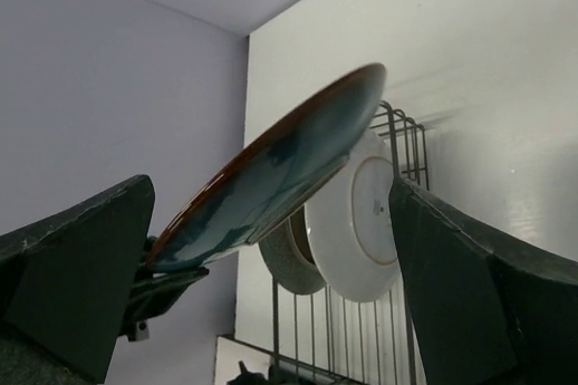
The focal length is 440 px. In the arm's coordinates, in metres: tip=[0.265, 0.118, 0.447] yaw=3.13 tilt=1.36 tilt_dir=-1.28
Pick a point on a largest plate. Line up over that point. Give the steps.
Largest plate: at (278, 172)
Going straight down, the gripper lands: right of the picture
Offset right in the picture ≈ -0.056 m
Offset up in the picture ≈ 0.022 m
Picture right, in the arm's axes = (cos(yaw), sin(yaw)) = (cos(3.13), sin(3.13)) = (-1.000, 0.012)
Picture up, in the arm's axes = (-sin(yaw), cos(yaw)) = (-0.012, -1.000)
Move = offset right * picture right + offset up * picture up = -0.056 * (-1.000, 0.012) + 0.022 * (-0.012, -1.000) = (0.056, -0.023) m
Target = tip + move = (0.265, 0.118) + (0.056, -0.023) = (0.321, 0.095) m
Length of the move = sqrt(0.056^2 + (-0.023)^2) = 0.061 m
Already lined up (within 0.02 m)? 0.061 >= 0.02, so no
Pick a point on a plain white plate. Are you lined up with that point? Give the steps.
Plain white plate: at (349, 231)
Going straight down, the gripper lands: right of the picture
Offset right in the picture ≈ -0.231 m
Offset up in the picture ≈ 0.022 m
Picture right, in the arm's axes = (cos(yaw), sin(yaw)) = (cos(3.13), sin(3.13)) = (-1.000, 0.012)
Picture up, in the arm's axes = (-sin(yaw), cos(yaw)) = (-0.012, -1.000)
Move = offset right * picture right + offset up * picture up = -0.231 * (-1.000, 0.012) + 0.022 * (-0.012, -1.000) = (0.231, -0.025) m
Target = tip + move = (0.265, 0.118) + (0.231, -0.025) = (0.496, 0.093) m
Length of the move = sqrt(0.231^2 + (-0.025)^2) = 0.232 m
Lined up (within 0.02 m)? 0.232 >= 0.02, so no
